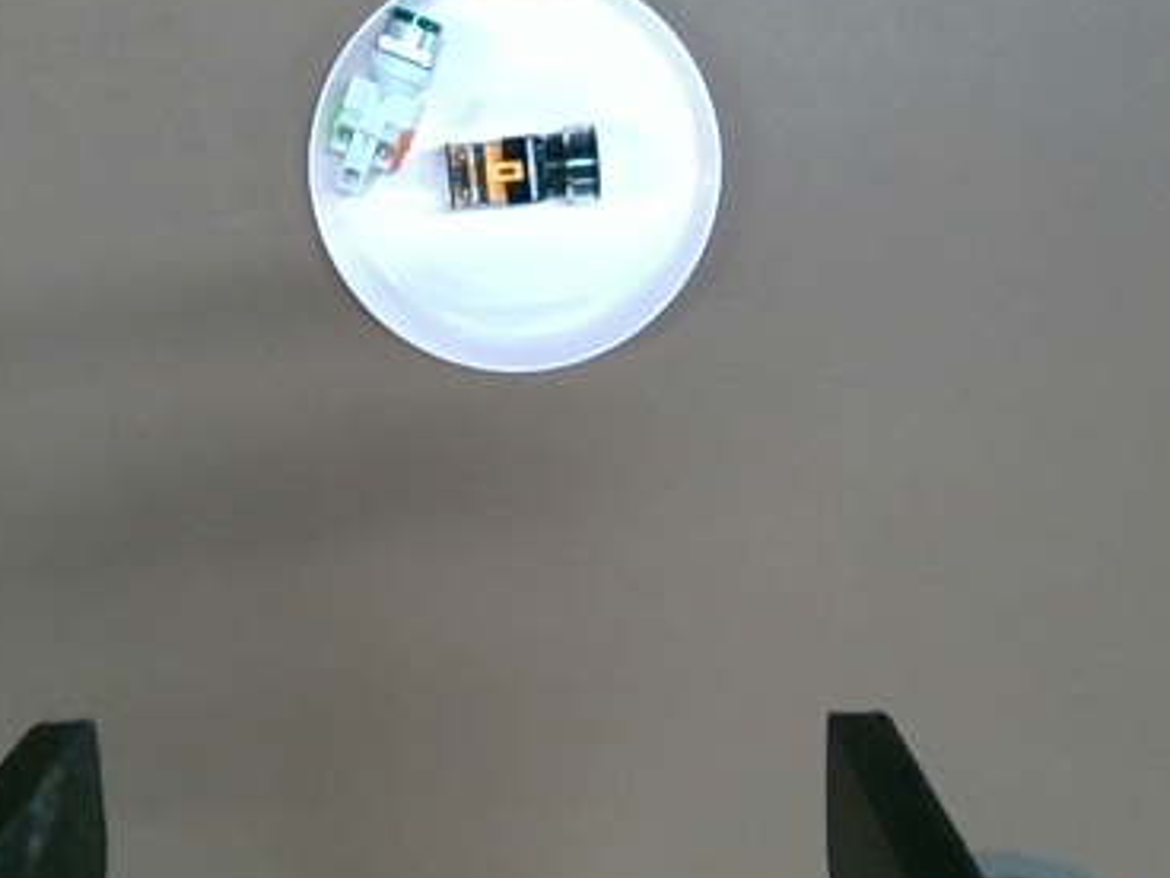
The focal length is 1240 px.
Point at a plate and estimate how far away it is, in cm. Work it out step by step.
Location: (497, 287)
Endpoints: (309, 165), (720, 165)
Apparent size = 720 - 309 = 411 px
True size ≈ 18.5 cm
Distance from the camera = focal length * true size / apparent size = 1240 * 18.5 / 411 = 55.8 cm
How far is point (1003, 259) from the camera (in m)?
0.57
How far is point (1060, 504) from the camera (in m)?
0.59
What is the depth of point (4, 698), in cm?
60.8
